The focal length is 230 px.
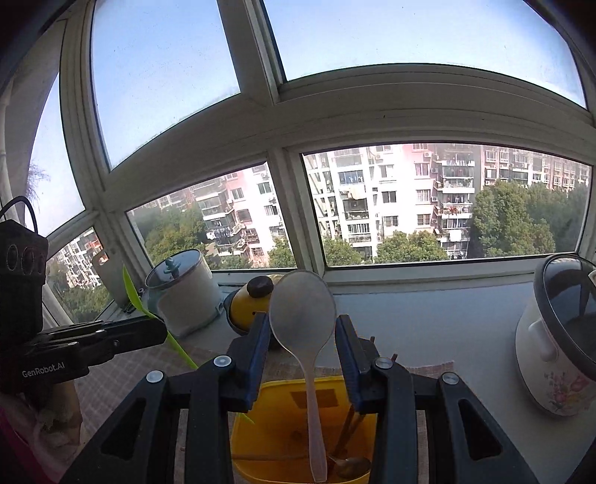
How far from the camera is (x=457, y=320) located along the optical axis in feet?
1.192

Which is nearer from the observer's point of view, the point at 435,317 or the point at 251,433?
the point at 251,433

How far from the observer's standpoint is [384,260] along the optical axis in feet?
1.715

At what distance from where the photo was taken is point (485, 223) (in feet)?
1.292

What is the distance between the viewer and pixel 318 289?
133mm

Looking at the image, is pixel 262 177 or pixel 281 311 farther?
pixel 262 177

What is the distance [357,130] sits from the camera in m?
0.324

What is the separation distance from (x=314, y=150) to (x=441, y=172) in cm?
26.1

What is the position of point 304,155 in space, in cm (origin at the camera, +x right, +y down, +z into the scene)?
(0.9, -20.8, 42.6)

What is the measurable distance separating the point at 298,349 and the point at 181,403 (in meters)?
0.073

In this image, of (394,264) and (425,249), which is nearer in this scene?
(425,249)

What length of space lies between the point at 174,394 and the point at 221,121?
0.454m

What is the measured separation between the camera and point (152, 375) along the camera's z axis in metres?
0.065

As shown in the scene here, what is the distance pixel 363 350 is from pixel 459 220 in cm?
47.7

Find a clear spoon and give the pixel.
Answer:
(303,309)

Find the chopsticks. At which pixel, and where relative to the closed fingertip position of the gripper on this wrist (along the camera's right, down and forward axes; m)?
(348,424), offset (0.050, 0.137, 0.061)

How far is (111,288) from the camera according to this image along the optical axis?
0.642 metres

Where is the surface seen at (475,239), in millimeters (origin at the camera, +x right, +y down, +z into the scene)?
(410, -47, 422)

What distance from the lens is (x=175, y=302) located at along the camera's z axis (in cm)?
45.6
